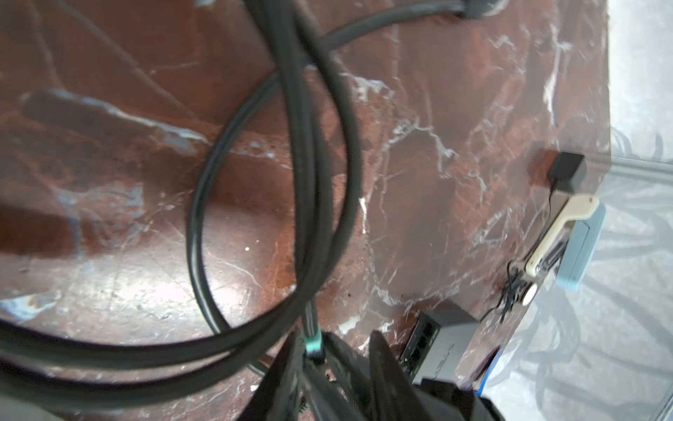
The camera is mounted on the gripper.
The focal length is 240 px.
<question>I'd like the distance from the camera to the surface at [133, 151]. [mm]</question>
<answer>87 millimetres</answer>
<question>Work out how far the surface at [196, 130] is from the camera's viewpoint. [mm]</question>
<answer>95 millimetres</answer>
<question>Could you estimate how far the surface at [187, 164] is from the camera (mm)?</question>
<answer>97 millimetres</answer>
<question>i need the depth for the surface at [440, 240]
[mm]</question>
<answer>227 millimetres</answer>
<question>So how far away from us is the surface at [291, 365] in this picture (mm)?</question>
<answer>78 millimetres</answer>
<question>Tell me the distance between the surface at [133, 151] and the surface at [174, 176]. [mm]</question>
<answer>15 millimetres</answer>
<question>Tell me the distance between the surface at [196, 130] and the surface at [187, 164]. [mm]</question>
<answer>14 millimetres</answer>
